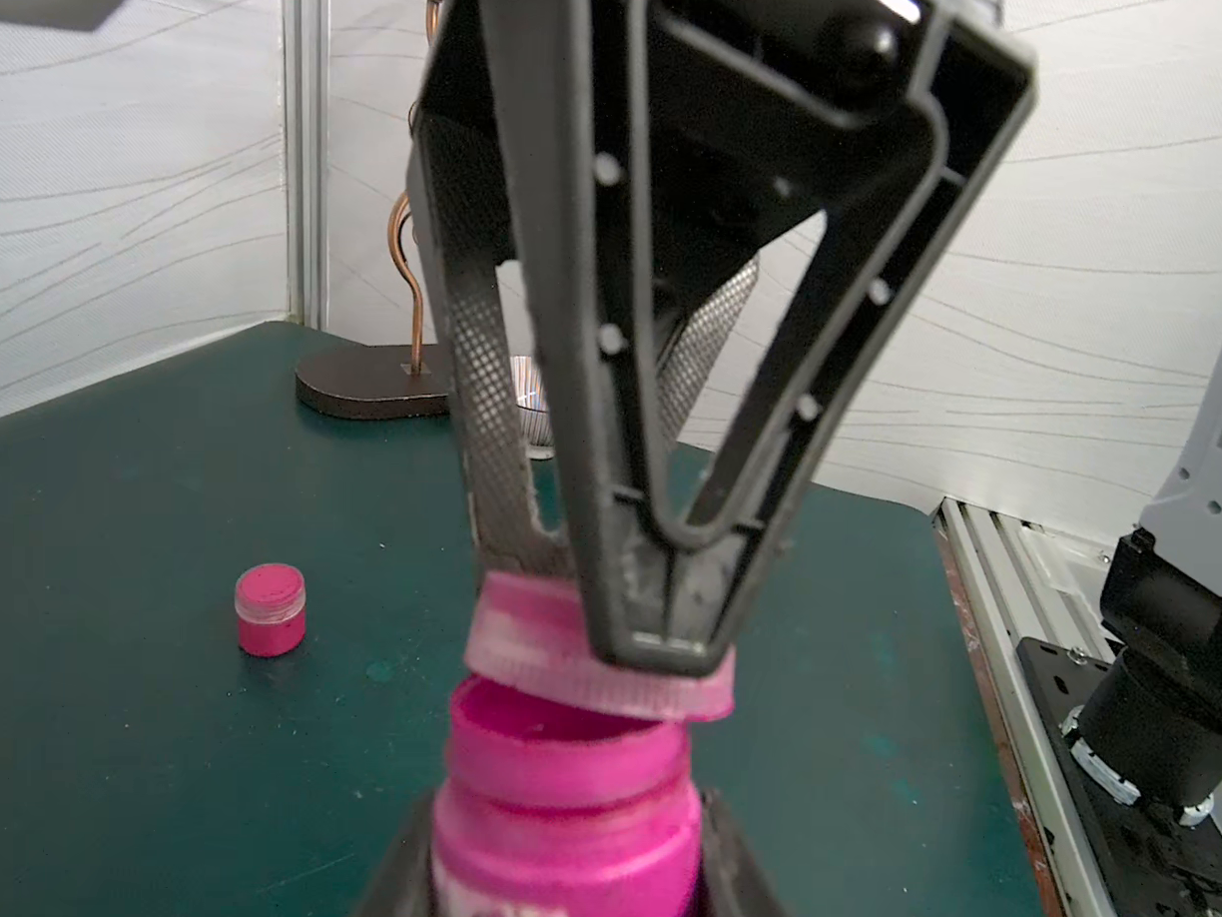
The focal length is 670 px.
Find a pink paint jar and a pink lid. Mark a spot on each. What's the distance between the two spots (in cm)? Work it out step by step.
Pink paint jar: at (564, 863), depth ≈ 6.9 cm
Pink lid: at (531, 651), depth ≈ 7.8 cm
Offset in the image plane ≈ 1.9 cm
Depth offset = 7.8 - 6.9 = 0.9 cm
Distance = √(offset in the image plane² + depth offset²) = √(1.9² + 0.9²) = 2.1 cm
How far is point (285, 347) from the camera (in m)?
0.690
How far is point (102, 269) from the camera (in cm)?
55.5
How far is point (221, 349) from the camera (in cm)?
65.9
